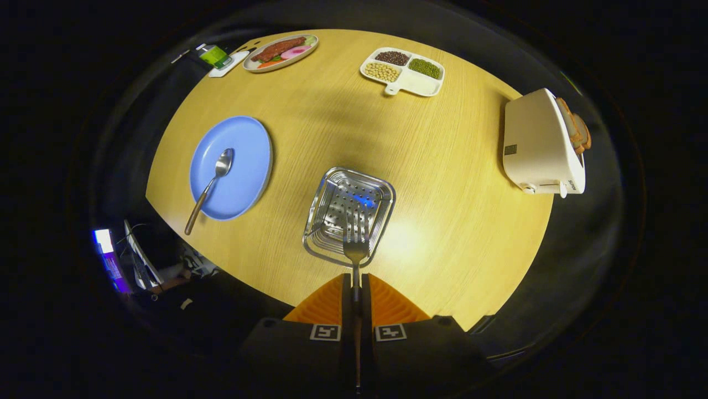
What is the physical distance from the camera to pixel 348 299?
0.10 m

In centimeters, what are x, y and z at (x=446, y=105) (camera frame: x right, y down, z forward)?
(16.5, -21.9, 26.6)

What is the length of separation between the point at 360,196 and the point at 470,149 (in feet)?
0.74

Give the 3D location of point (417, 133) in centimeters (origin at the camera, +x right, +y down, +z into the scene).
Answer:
(9.8, -14.1, 27.1)

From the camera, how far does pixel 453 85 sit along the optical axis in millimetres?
262

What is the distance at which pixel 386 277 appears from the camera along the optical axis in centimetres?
28.5

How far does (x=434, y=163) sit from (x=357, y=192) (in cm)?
14.1

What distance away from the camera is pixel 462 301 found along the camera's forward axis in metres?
0.28

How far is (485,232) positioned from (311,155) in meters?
0.35

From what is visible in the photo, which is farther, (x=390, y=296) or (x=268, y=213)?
(x=268, y=213)

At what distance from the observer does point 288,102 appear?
0.897 ft

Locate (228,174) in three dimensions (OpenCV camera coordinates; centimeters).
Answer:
(-24.6, -6.9, 27.5)

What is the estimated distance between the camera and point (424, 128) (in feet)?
0.89

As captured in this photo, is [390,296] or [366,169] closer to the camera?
[390,296]

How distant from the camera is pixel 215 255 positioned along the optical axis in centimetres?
29.4

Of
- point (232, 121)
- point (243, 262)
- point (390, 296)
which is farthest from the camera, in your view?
point (243, 262)

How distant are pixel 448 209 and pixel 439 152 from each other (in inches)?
4.30

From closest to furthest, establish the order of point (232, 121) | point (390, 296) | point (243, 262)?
point (390, 296)
point (232, 121)
point (243, 262)

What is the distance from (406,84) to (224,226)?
1.555ft

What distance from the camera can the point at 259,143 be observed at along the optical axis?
26.4cm

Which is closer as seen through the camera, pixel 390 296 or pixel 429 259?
pixel 390 296

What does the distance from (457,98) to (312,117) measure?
292 millimetres

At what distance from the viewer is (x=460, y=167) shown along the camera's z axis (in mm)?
271
